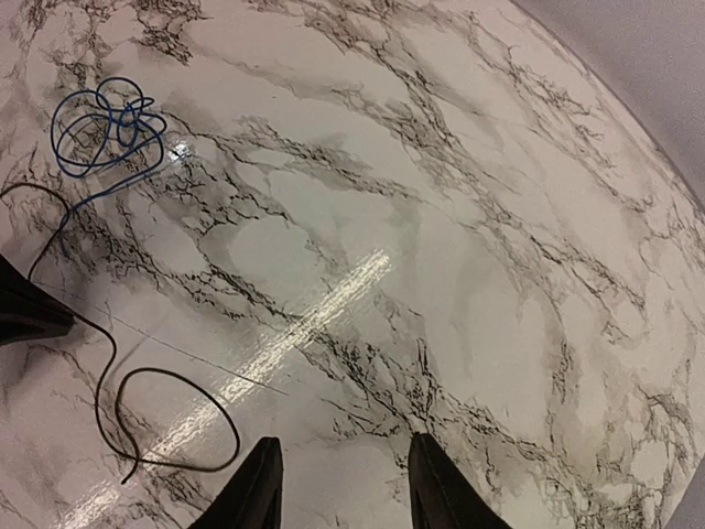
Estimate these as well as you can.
The distance from the camera to the point at (308, 387) is 19.7 cm.
Measured from the camera, the point at (207, 504) is 17.2 cm away.
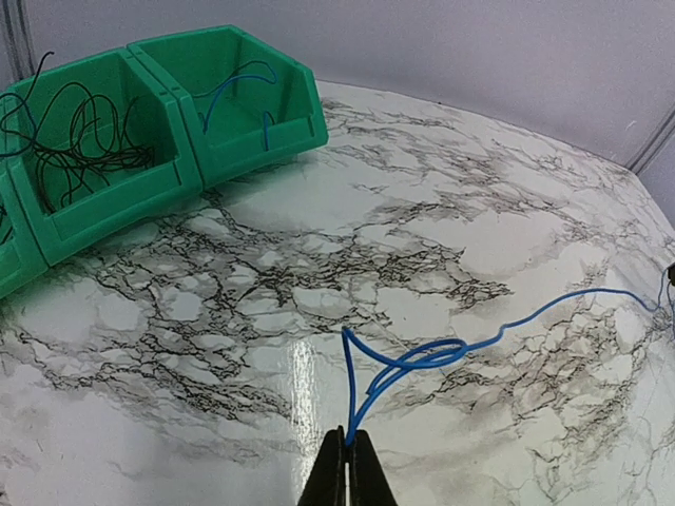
The distance from the camera to the point at (77, 400) is 15.5 cm.
Measured from the camera, the point at (613, 384) is 24.6 cm away.
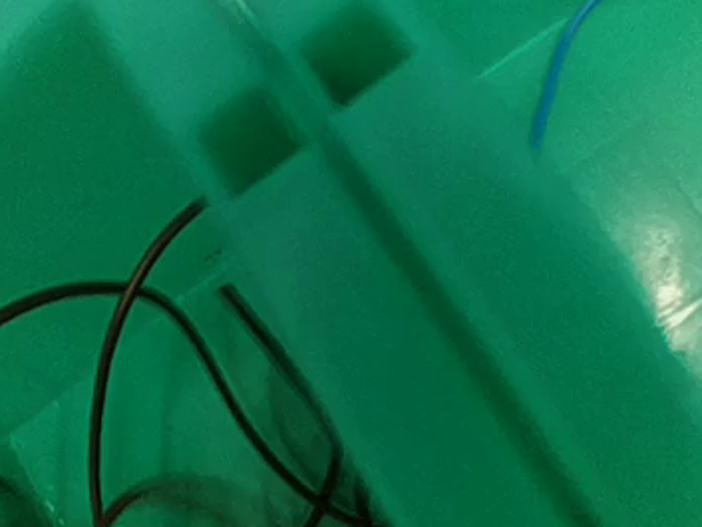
The distance from the camera to the point at (500, 313) is 4.1 cm.
Measured from the camera, the point at (526, 46) is 11.8 cm away.
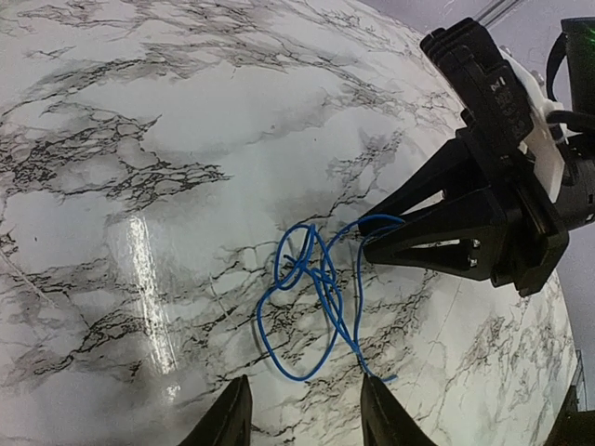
The distance from the camera to the point at (111, 257) is 12.8 cm.
Measured from the camera, the point at (389, 301) is 20.4 cm away.
